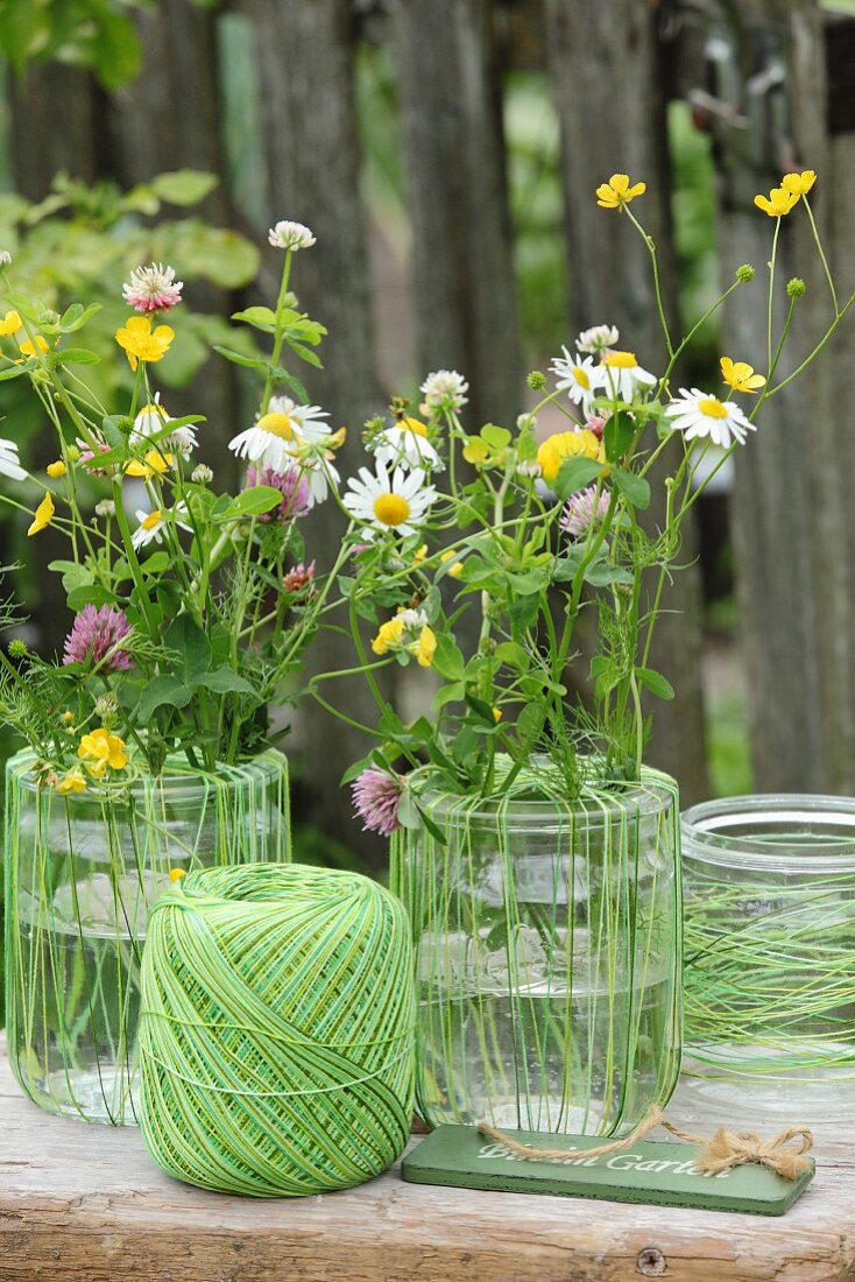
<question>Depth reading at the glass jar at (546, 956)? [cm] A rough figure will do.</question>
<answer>79 centimeters.</answer>
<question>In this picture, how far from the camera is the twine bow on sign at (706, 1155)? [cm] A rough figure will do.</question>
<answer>79 centimeters.</answer>
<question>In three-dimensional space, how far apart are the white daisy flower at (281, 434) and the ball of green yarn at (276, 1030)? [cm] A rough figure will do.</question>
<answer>19 centimeters.</answer>
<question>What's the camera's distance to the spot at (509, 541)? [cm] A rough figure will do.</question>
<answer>79 centimeters.</answer>
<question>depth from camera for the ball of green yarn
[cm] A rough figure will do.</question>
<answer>75 centimeters.</answer>
